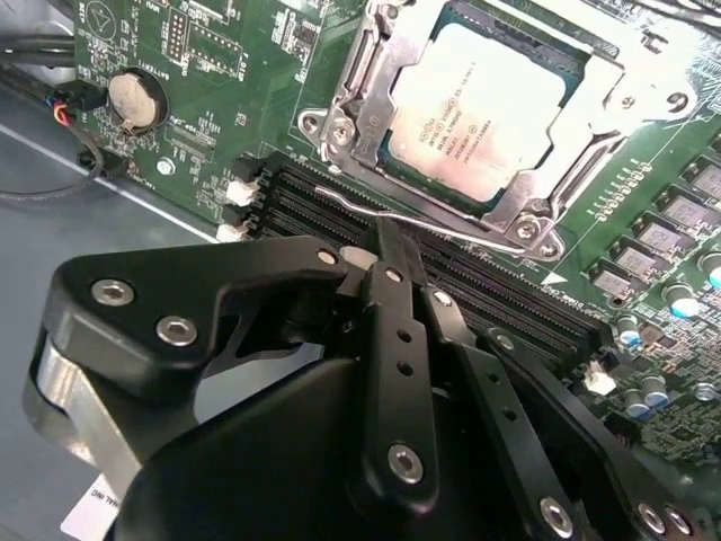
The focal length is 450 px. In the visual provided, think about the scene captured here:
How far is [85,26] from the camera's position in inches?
6.43

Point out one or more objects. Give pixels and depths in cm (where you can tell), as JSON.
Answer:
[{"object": "thin wire lever", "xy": [418, 224]}, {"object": "motherboard", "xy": [213, 67], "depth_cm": 15.7}, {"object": "cpu", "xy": [486, 112], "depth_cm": 13.1}]

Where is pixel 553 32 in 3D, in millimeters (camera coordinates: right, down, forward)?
(52, -63, 119)

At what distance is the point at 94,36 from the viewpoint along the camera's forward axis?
0.164m

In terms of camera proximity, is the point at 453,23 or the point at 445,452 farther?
the point at 453,23

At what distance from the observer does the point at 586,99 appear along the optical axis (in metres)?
0.123

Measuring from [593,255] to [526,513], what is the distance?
0.370 ft

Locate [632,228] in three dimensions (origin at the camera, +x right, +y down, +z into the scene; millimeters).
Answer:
(89, -13, 144)

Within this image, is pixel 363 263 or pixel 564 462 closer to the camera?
pixel 564 462

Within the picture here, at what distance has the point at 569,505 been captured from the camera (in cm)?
7.1

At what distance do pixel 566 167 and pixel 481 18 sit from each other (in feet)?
0.163

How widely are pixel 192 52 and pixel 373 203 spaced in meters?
0.084

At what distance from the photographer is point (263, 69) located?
0.499ft

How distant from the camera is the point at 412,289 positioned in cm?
13.1

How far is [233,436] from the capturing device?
0.065 metres

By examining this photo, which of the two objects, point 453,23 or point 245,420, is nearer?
point 245,420

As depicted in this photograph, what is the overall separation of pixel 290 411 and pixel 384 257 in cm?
7.0

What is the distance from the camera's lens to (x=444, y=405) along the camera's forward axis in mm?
93
